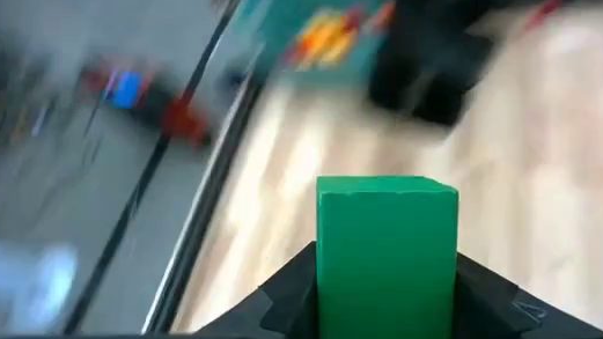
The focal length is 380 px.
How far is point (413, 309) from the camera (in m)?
0.080
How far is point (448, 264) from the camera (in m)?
0.079
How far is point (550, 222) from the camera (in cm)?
41.4
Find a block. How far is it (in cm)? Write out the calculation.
Position in the image: (388, 215)
Opposite edges: (317, 285), (453, 285)
Size in pixels = 453 − 317 = 136 px
Actual size ≈ 2.9 cm
Depth = focal length × actual size ÷ size in pixels = 380 × 2.9 ÷ 136 = 8.1 cm
